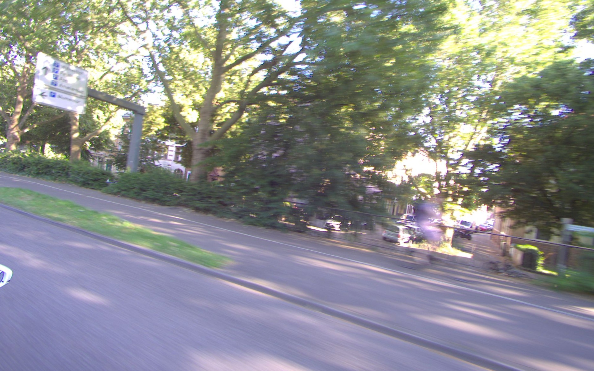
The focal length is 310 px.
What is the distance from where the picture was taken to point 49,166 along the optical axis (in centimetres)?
1992

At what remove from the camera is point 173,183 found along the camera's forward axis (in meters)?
13.5

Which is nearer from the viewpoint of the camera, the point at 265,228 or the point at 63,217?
the point at 63,217

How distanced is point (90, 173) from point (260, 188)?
1227 cm

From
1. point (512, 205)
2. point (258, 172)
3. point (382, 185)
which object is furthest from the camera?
point (512, 205)

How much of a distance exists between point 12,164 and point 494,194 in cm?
3202

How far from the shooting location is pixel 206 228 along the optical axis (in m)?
9.28

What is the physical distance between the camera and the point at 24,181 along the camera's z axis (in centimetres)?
1806

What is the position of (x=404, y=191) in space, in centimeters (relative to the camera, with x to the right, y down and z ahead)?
(343, -8, 987)

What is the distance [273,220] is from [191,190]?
4.18 m

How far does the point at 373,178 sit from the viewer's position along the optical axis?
10295 millimetres

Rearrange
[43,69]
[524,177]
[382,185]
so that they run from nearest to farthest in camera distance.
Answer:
1. [382,185]
2. [43,69]
3. [524,177]

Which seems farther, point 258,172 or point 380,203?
point 258,172

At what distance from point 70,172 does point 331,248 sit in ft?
60.3

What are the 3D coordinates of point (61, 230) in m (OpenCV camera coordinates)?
(-5.66, 0.85, 7.30)

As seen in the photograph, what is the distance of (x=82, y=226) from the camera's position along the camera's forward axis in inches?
293

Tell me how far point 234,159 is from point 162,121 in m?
15.0

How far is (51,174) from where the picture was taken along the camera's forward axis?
64.6 ft

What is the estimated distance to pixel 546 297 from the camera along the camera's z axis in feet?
19.8

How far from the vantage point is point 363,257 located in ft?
25.5

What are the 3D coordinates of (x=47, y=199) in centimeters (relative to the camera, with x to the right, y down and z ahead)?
(-911, 19, 1108)

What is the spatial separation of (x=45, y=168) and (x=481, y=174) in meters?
26.9
